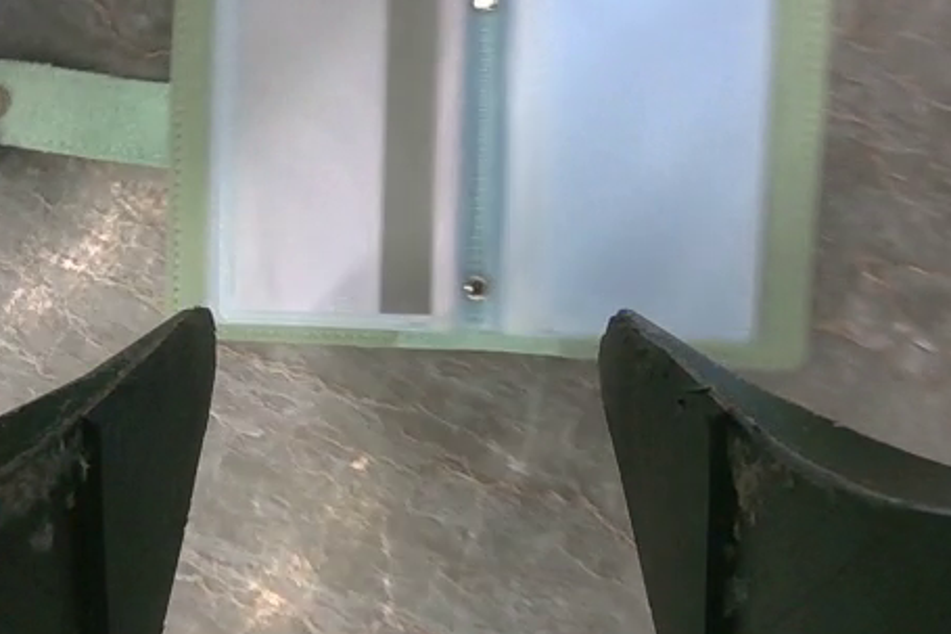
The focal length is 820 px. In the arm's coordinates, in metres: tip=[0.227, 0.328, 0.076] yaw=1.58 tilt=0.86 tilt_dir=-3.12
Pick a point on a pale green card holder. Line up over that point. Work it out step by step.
Pale green card holder: at (488, 250)
Spot straight below the gripper: (410, 298)
Error right in the image: about 0.019 m
Error up in the image: about 0.012 m
Image right, in the arm's axes = (cos(yaw), sin(yaw)) = (cos(1.58), sin(1.58)) = (-0.009, 1.000)
Image up, in the arm's axes = (-sin(yaw), cos(yaw)) = (-1.000, -0.009)
Move = error right * image right + error up * image up = 0.019 * (-0.009, 1.000) + 0.012 * (-1.000, -0.009) = (-0.012, 0.019) m
New position = tip + move = (0.227, 0.328) + (-0.012, 0.019) = (0.215, 0.347) m
Distance to move = sqrt((-0.012)^2 + 0.019^2) = 0.022 m
Lined up already (within 0.02 m)? 0.022 >= 0.02, so no
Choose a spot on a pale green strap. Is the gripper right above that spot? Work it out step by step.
Pale green strap: at (74, 114)
Spot straight below the gripper: (410, 298)
Error right in the image: about -0.087 m
Error up in the image: about 0.048 m
Image right, in the arm's axes = (cos(yaw), sin(yaw)) = (cos(1.58), sin(1.58)) = (-0.009, 1.000)
Image up, in the arm's axes = (-sin(yaw), cos(yaw)) = (-1.000, -0.009)
Move = error right * image right + error up * image up = -0.087 * (-0.009, 1.000) + 0.048 * (-1.000, -0.009) = (-0.047, -0.087) m
New position = tip + move = (0.227, 0.328) + (-0.047, -0.087) = (0.180, 0.241) m
Distance to move = sqrt((-0.047)^2 + (-0.087)^2) = 0.099 m
Lined up (within 0.02 m)? 0.099 >= 0.02, so no
